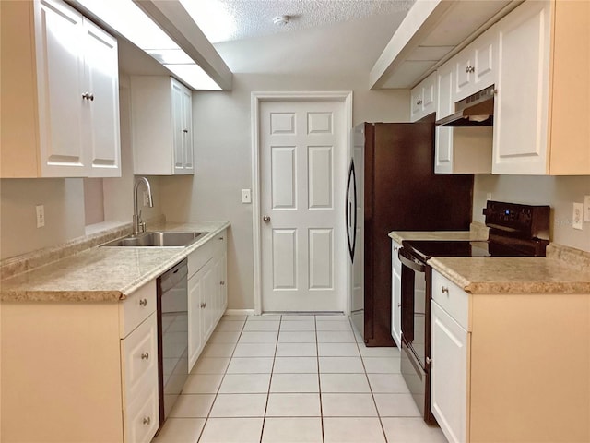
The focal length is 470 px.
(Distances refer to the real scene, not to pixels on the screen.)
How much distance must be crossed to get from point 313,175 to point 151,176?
4.77ft

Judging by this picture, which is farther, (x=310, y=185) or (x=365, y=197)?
(x=310, y=185)

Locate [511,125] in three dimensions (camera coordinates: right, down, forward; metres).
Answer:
(1.00, -0.45, 2.17)

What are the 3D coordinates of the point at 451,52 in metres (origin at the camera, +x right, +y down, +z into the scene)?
(0.97, -1.05, 2.90)

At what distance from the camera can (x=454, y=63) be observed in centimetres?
294

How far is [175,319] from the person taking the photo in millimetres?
2580

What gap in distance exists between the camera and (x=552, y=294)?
187cm

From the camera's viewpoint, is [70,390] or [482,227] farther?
[482,227]

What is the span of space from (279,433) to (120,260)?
1.21 metres

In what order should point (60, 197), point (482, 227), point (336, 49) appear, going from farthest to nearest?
point (336, 49) > point (482, 227) > point (60, 197)

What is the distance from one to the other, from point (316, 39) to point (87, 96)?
8.13ft

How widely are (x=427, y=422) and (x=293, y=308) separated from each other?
2155 millimetres

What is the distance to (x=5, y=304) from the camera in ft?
5.94

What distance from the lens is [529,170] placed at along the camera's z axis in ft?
6.66

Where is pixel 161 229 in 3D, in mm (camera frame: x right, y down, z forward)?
(-1084, 64, 3824)

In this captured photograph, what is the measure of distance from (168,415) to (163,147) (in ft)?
6.53

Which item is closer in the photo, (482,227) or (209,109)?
(482,227)

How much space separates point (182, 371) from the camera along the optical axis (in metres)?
2.77

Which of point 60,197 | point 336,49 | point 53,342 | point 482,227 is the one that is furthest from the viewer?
point 336,49

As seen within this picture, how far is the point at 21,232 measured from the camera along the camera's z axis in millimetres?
2145

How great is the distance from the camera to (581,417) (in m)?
1.89

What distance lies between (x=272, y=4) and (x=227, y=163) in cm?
147

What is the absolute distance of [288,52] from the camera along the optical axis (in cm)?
419
